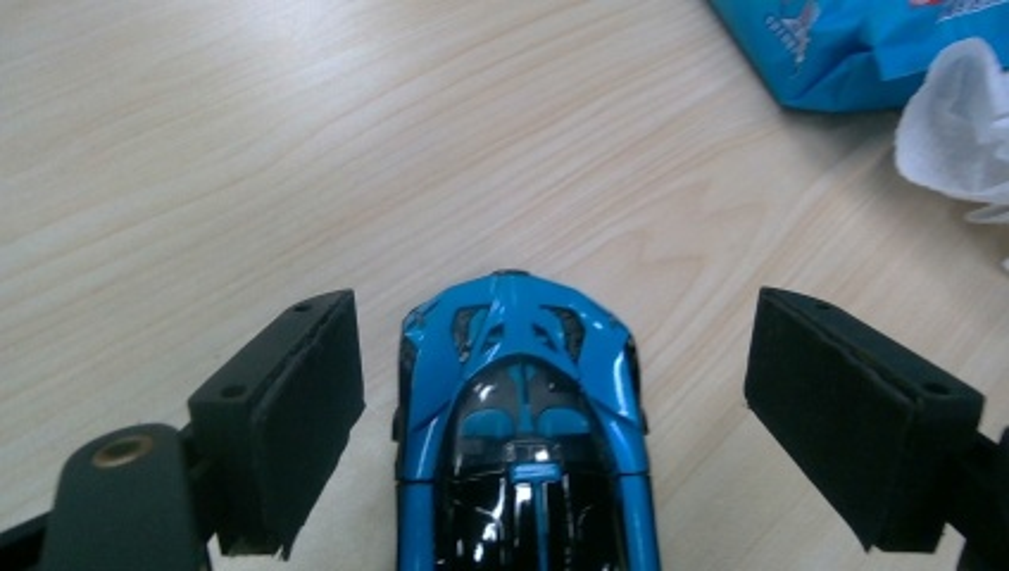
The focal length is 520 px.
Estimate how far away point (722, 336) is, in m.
0.18
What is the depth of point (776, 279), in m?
0.19
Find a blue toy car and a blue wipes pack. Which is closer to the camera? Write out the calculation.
Blue toy car: pixel (524, 488), depth ≈ 10.2 cm
Blue wipes pack: pixel (843, 53), depth ≈ 20.2 cm
Comparison: 10.2 < 20.2
Closer to the camera: blue toy car
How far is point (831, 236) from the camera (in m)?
0.20
